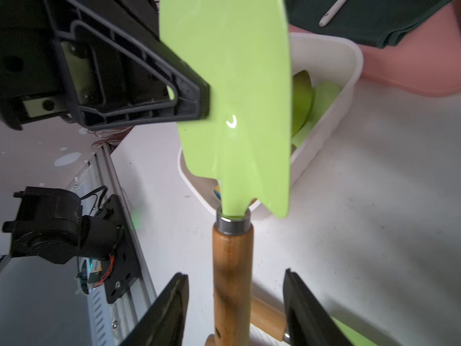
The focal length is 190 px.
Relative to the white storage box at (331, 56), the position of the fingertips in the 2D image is lower.
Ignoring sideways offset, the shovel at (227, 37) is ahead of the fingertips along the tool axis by 0.8 inches.
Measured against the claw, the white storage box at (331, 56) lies right.
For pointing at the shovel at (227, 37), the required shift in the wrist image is up.
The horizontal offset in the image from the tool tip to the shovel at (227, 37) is 0.1 inches left.
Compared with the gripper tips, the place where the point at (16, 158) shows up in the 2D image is higher.
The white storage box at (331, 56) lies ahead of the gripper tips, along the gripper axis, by 8.6 inches.
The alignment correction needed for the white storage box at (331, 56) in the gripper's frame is 4.8 inches right and 3.9 inches up.
